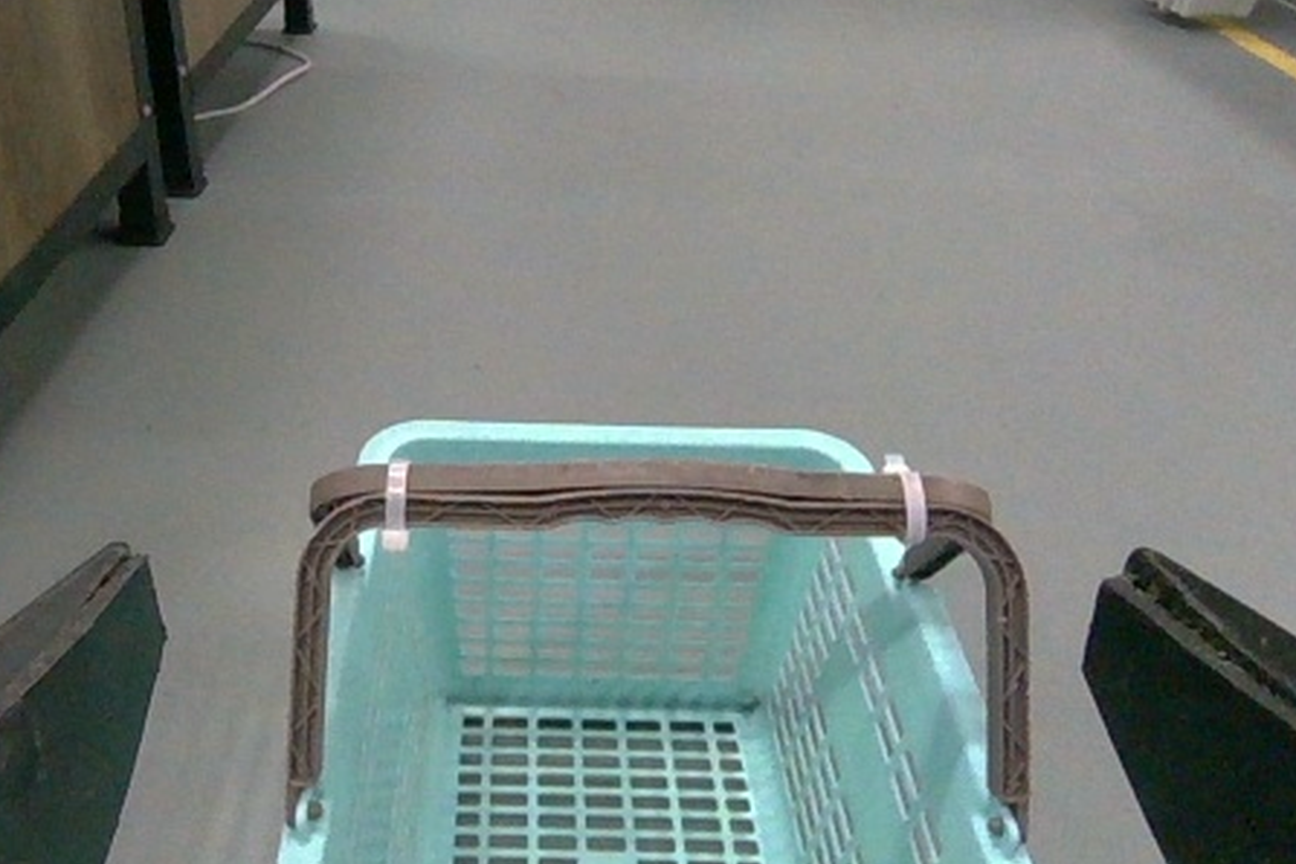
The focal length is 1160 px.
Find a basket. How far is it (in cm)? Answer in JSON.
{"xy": [865, 705], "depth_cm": 56.2}
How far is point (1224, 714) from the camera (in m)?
0.084
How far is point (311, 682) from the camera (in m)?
0.424
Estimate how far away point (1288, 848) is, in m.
0.079
